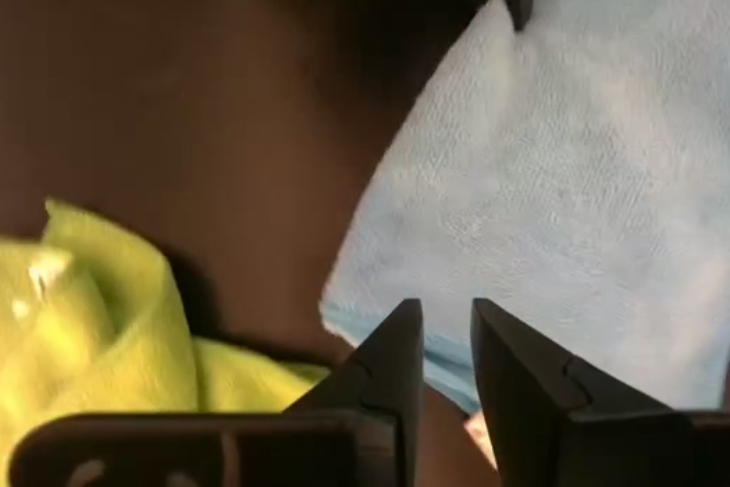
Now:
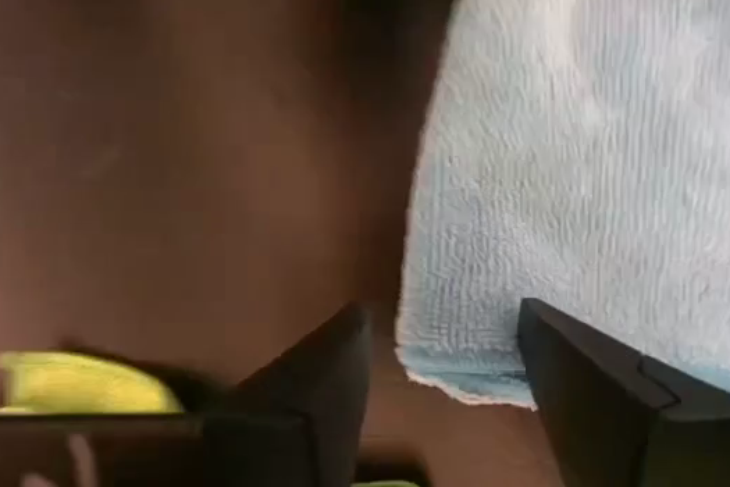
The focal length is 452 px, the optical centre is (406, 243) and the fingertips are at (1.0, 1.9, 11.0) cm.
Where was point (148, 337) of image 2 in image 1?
[156, 220]
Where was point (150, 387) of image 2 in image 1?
[155, 257]
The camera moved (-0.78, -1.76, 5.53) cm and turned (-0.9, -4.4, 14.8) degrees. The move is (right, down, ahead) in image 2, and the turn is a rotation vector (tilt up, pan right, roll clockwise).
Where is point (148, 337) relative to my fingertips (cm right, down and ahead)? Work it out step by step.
Match in image 1: (156, 220)
Lens distortion: small
Without the rotation = (156, 220) rotated by (0.9, 4.4, -14.8) degrees = (201, 272)
Parallax in y = 272 - 337 = -65 px
Pixels from centre = 272 - 243 = 29 px
Depth = (focal length * move down - pixels from centre * move ahead) / parallax = (452 * (-1.76) - 29 * 5.53) / (-65) = (-795.52 - 160.37) / (-65) = -955.89 / (-65) = 14.7 cm
Right of the camera = (x - centre x) * depth / focal length = (148 - 406) * 14.7 / 452 = -8.4 cm
Down from the camera = (y - centre y) * depth / focal length = (337 - 243) * 14.7 / 452 = 3.1 cm
From the fingertips = (right, down, depth) - fingertips = (-8.4, 3.1, 14.7) - (1.0, 1.9, 11.0) = (-9.4, 1.2, 3.7) cm
Between the fingers? no
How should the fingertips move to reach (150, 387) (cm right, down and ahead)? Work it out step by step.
Match in image 1: (155, 257)
Lens distortion: small
Without the rotation = (155, 257) rotated by (0.9, 4.4, -14.8) degrees = (209, 306)
Parallax in y = 306 - 387 = -81 px
Pixels from centre = 306 - 243 = 63 px
Depth = (focal length * move down - pixels from centre * move ahead) / parallax = (452 * (-1.76) - 63 * 5.53) / (-81) = (-795.52 - 348.39) / (-81) = -1143.91 / (-81) = 14.1 cm
Right of the camera = (x - centre x) * depth / focal length = (150 - 406) * 14.1 / 452 = -8.0 cm
Down from the camera = (y - centre y) * depth / focal length = (387 - 243) * 14.1 / 452 = 4.5 cm
From the fingertips = (right, down, depth) - fingertips = (-8.0, 4.5, 14.1) - (1.0, 1.9, 11.0) = (-9.0, 2.6, 3.1) cm
Between the fingers? no
